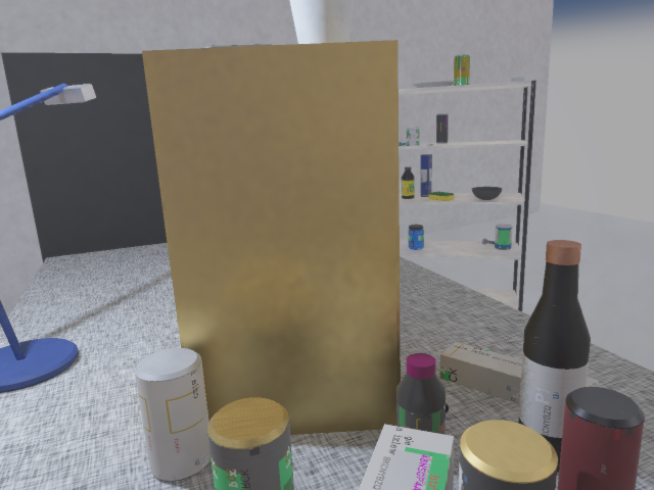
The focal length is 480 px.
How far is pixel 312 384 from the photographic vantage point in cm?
54.5

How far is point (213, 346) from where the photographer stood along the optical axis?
0.529 metres

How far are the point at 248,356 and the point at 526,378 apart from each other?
294mm

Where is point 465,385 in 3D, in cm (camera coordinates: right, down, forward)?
(18.6, 18.9, 64.2)

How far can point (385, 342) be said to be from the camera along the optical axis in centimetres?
53.5

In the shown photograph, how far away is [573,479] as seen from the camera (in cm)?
37.2

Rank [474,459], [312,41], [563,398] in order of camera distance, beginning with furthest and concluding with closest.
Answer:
[312,41], [563,398], [474,459]

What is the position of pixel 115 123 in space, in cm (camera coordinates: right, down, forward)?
(-62.9, -36.4, 142.2)

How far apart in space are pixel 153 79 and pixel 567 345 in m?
0.468

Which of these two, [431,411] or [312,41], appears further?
[312,41]

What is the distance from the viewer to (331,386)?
21.50 inches

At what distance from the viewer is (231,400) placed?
54.6 centimetres

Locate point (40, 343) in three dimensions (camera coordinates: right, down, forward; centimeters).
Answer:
(-47.8, 16.4, 79.6)

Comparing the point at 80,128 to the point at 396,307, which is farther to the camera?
the point at 80,128

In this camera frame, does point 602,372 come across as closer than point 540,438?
No

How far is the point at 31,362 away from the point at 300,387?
1.511ft

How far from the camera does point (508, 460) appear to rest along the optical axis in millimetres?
327

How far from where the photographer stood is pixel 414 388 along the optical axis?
0.477 metres

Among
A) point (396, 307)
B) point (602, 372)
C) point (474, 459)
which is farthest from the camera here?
point (602, 372)

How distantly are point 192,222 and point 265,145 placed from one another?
109 mm

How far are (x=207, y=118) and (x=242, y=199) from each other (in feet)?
0.281

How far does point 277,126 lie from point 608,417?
1.229ft

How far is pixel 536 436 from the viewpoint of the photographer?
35.1 cm
